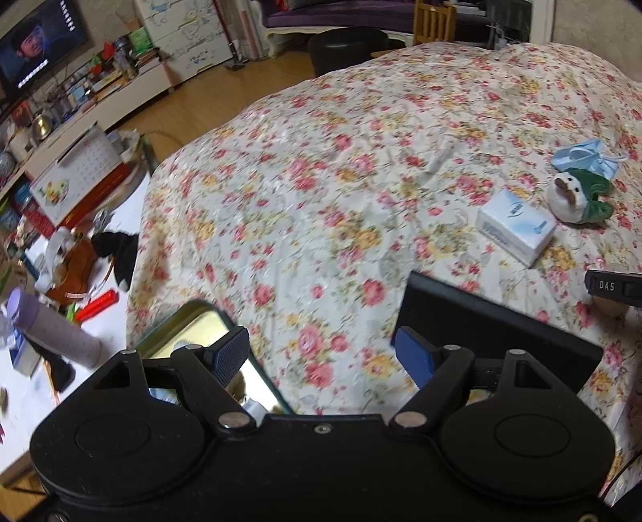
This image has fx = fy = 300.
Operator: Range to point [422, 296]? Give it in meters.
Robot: 0.201 meters or so.
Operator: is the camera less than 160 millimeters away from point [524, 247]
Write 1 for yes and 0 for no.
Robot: 0
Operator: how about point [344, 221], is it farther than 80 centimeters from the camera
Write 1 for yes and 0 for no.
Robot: 0
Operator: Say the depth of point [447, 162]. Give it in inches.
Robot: Maybe 13.7 inches.
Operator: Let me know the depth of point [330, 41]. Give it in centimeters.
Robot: I'd say 106.8 centimeters.
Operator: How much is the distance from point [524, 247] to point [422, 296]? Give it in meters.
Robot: It's about 0.125 meters.
